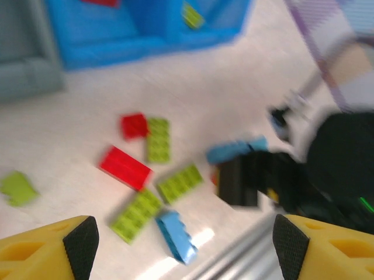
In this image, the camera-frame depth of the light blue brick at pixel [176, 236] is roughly 11.2 in.
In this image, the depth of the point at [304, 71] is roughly 22.2 in.
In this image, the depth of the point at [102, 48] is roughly 11.0 in.
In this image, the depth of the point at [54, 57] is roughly 9.5 in.
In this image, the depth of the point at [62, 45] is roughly 9.6 in.
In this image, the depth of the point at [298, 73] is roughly 21.7 in.
